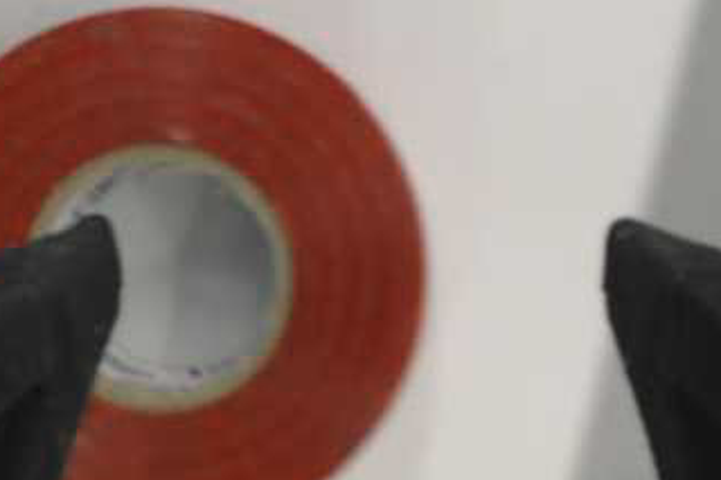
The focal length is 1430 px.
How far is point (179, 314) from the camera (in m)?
0.223
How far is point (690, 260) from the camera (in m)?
0.141
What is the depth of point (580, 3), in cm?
22.1
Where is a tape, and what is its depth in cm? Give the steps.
Location: (127, 111)
Endpoints: (25, 43), (326, 474)
Apparent span = √((326 − 25)² + (474 − 43)²) = 526 px
Actual span ≈ 7.5 cm
Depth = focal length × actual span / apparent span = 1430 × 7.5 / 526 = 20.4 cm
